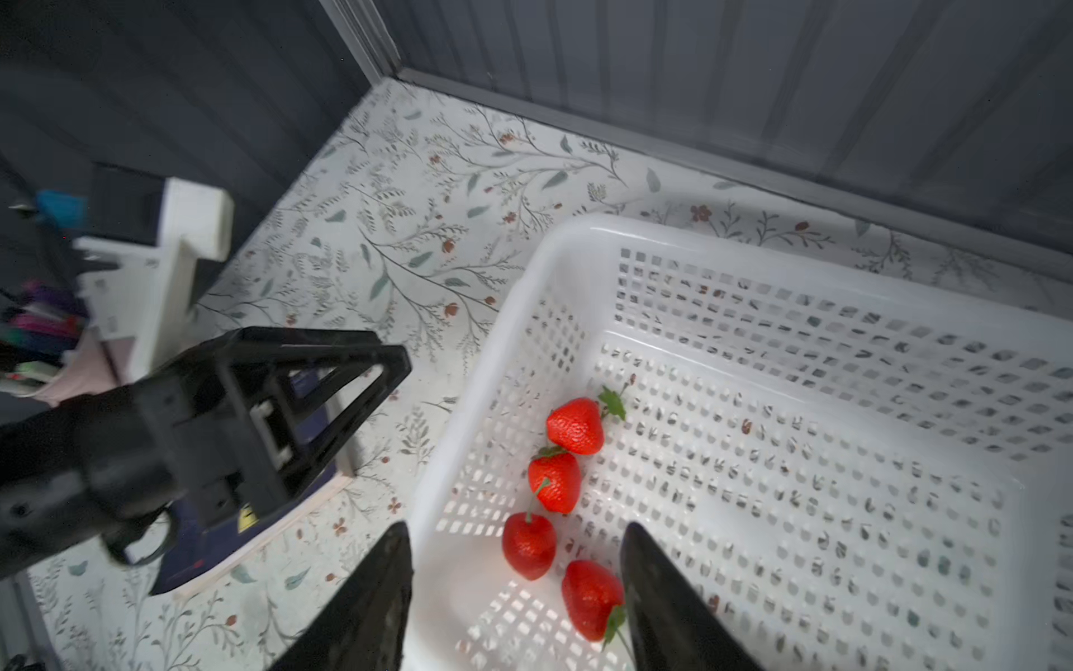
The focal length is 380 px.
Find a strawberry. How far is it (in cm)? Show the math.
Pixel: (553, 467)
Opposite edges: (528, 480), (581, 480)
Apparent size = 581 − 528 = 53 px
Real size ≈ 3.8 cm
Distance = focal length × real size / apparent size = 380 × 3.8 / 53 = 27.2 cm
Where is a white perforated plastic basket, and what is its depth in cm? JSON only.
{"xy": [836, 453], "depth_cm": 25.7}
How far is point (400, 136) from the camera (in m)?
0.499
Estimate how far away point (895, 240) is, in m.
0.300
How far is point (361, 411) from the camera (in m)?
0.190
